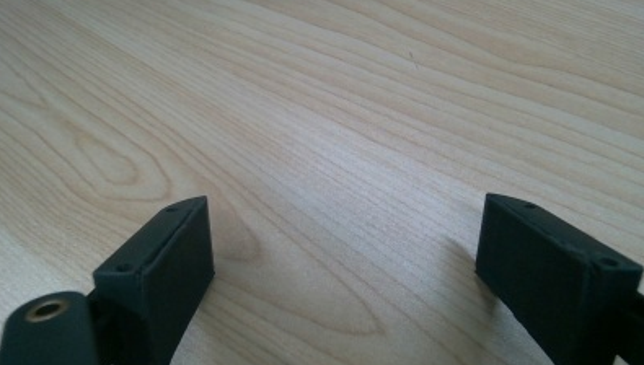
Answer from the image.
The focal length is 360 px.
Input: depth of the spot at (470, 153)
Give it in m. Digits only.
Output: 0.122
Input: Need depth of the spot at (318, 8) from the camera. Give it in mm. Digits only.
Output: 163
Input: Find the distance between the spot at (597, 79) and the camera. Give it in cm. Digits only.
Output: 14.2
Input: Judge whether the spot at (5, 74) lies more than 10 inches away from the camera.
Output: no
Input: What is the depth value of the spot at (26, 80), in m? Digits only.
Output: 0.137
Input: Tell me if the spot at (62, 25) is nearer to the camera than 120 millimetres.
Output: no
